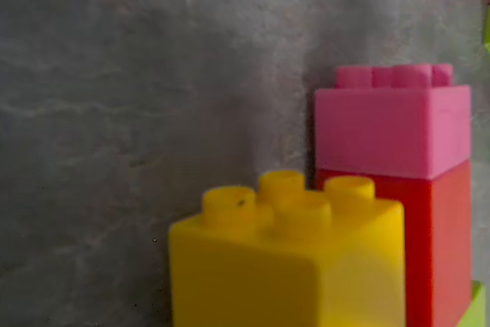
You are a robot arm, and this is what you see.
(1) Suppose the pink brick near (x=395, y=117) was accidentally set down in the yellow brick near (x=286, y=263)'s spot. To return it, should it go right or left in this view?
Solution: right
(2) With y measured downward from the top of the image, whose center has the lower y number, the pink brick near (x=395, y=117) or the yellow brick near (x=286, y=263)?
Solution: the pink brick
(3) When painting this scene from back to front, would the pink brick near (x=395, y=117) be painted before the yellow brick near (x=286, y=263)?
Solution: yes
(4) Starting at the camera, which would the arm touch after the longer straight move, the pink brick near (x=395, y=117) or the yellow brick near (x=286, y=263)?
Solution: the pink brick
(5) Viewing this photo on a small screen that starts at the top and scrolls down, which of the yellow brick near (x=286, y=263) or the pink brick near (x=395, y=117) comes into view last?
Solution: the yellow brick
